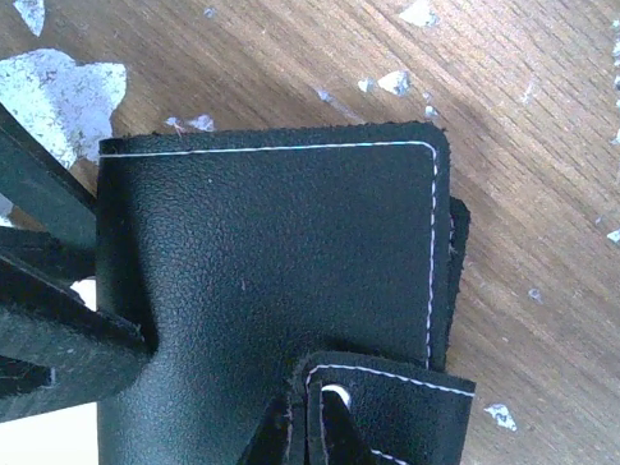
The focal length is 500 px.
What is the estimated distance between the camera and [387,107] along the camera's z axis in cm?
11.1

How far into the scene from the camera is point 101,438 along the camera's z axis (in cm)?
10.5

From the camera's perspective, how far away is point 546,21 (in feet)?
0.350

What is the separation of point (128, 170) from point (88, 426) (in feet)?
0.225

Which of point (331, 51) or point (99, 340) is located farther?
point (331, 51)

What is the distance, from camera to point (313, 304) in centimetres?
9.5

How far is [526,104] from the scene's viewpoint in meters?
0.109

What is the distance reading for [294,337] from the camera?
96 millimetres

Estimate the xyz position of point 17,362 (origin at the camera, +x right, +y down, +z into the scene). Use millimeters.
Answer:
(-51, 23, 85)

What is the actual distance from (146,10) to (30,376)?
0.264ft

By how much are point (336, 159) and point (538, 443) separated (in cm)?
8.3

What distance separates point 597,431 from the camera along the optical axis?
0.114 m

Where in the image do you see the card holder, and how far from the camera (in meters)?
(262, 258), 0.095 meters

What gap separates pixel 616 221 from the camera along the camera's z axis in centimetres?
11.0

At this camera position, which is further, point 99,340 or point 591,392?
point 591,392

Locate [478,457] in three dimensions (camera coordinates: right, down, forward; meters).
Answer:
(0.040, 0.054, 0.117)

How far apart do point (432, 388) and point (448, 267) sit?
2.3 centimetres
